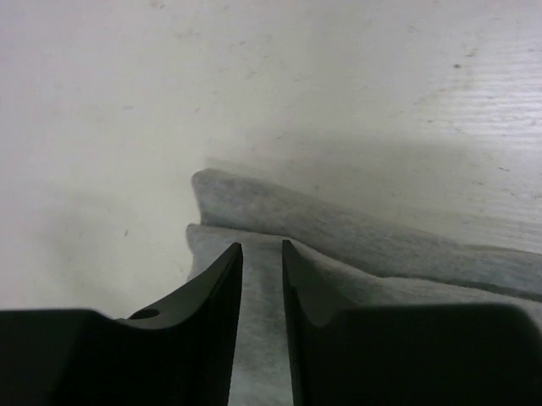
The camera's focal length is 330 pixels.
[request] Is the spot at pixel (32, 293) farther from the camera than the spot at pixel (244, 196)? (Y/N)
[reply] Y
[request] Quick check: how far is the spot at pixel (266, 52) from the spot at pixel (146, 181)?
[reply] 11.5 cm
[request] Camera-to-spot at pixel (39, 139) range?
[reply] 27.2 cm
